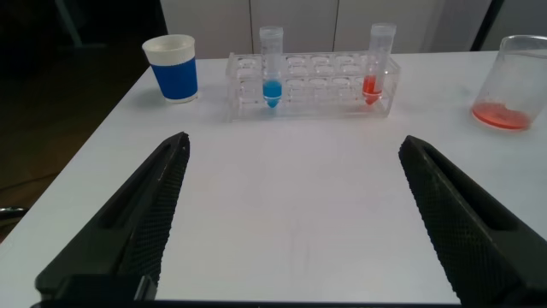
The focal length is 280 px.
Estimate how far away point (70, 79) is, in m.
2.369
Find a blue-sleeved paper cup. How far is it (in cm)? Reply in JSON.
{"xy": [177, 82], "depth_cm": 43.6}
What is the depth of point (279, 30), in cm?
36.4
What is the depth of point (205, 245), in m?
0.258
